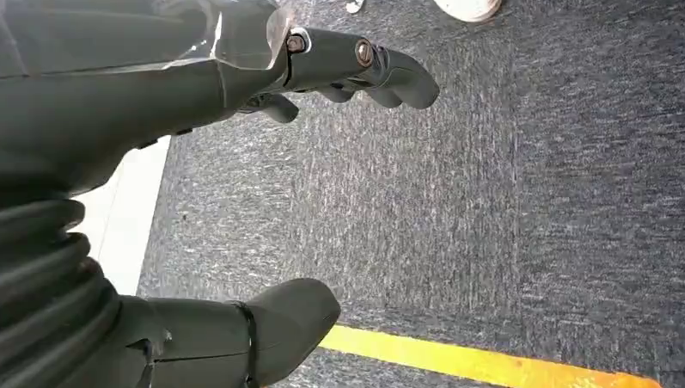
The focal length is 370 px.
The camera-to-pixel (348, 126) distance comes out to 79.7 cm.
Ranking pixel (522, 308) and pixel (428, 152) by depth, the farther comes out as pixel (428, 152).
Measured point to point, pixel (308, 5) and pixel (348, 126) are 40.7 cm apart.
